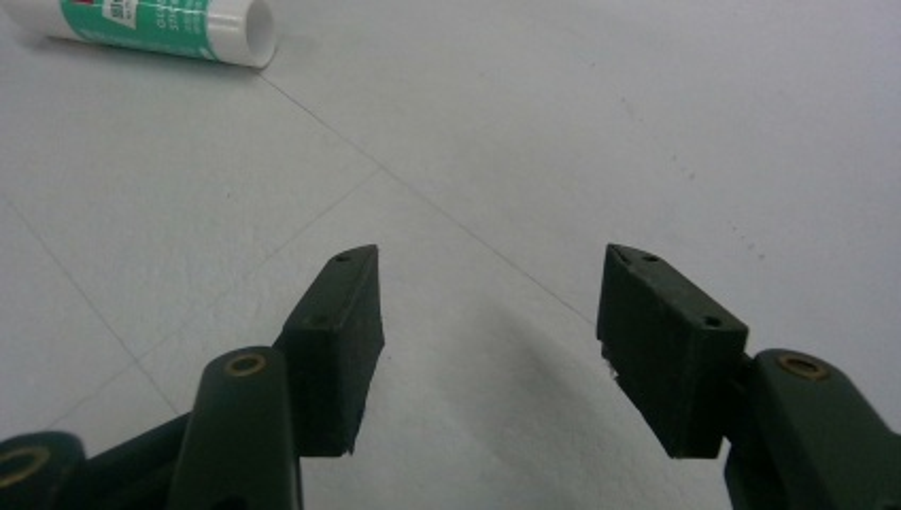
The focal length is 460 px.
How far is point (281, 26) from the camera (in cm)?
19.7
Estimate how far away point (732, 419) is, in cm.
7.0
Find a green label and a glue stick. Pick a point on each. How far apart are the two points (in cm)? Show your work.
Green label: pixel (158, 26), depth ≈ 16.6 cm
Glue stick: pixel (219, 30), depth ≈ 16.4 cm
Gap across the image ≈ 2.4 cm
Depth gap = 16.6 − 16.4 = 0.2 cm
Distance = √(gap across the image² + depth gap²) = √(2.4² + 0.2²) = 2.4 cm
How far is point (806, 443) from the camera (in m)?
0.052
